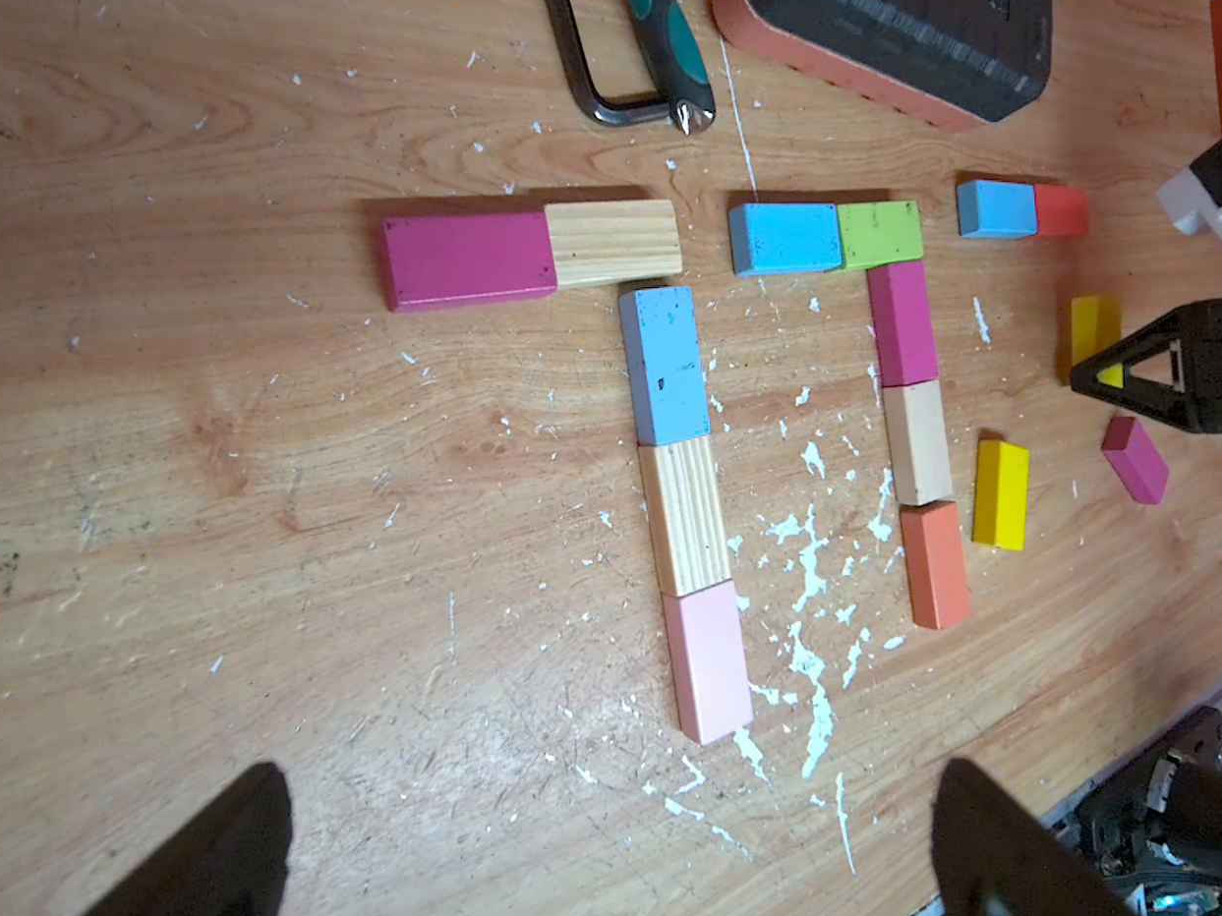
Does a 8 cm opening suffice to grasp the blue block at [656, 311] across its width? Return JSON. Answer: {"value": true}
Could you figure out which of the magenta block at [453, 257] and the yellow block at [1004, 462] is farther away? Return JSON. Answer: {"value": "yellow block"}
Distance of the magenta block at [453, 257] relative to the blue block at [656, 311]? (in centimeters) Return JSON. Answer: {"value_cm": 8.5}
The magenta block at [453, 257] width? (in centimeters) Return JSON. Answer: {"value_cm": 2.9}
